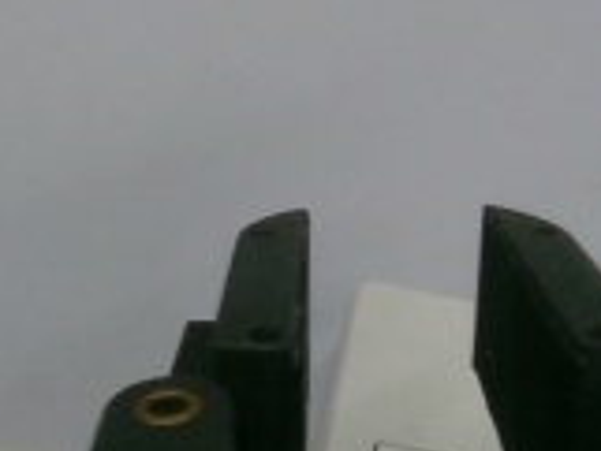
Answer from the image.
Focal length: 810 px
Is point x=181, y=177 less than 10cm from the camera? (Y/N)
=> N.
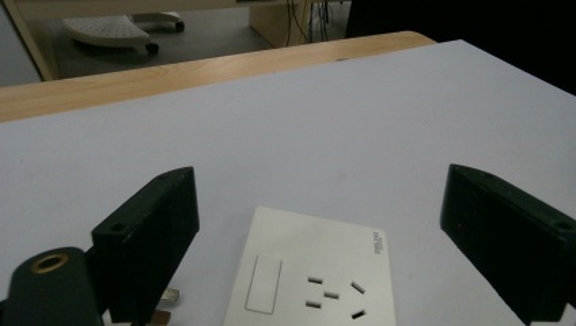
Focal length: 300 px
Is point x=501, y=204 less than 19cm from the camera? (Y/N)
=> Y.
